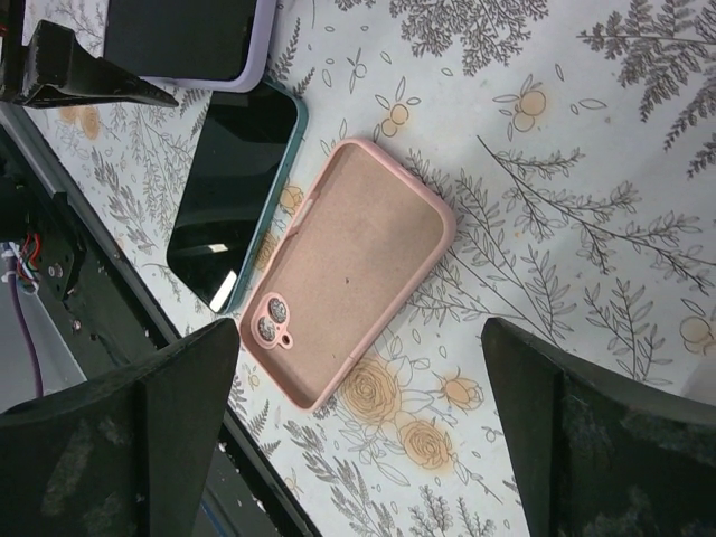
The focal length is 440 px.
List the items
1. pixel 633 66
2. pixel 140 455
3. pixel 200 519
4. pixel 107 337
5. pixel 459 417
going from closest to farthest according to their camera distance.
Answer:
pixel 140 455
pixel 633 66
pixel 459 417
pixel 200 519
pixel 107 337

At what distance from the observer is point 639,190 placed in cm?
16.1

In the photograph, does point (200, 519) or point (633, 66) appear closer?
point (633, 66)

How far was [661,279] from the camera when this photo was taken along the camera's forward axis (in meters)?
0.162

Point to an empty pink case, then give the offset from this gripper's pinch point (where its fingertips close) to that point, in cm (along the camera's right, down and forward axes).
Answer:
[354, 263], offset (-0.3, -2.4, 8.2)

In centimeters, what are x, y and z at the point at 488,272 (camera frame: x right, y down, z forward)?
(5.7, 0.0, 19.7)

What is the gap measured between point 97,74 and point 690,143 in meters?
0.245

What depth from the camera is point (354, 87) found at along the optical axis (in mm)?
219

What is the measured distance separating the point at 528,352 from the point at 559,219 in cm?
8.9

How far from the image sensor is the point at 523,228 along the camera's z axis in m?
0.186

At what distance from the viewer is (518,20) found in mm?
174

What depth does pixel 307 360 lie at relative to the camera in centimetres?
26.1

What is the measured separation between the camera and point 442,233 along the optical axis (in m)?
0.201

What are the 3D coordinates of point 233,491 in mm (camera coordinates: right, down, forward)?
(-97, 165, 328)

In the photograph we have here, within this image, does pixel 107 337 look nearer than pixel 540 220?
No

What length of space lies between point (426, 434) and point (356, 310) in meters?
0.074

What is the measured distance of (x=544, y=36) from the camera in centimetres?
17.0

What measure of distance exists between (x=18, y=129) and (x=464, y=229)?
46.9cm
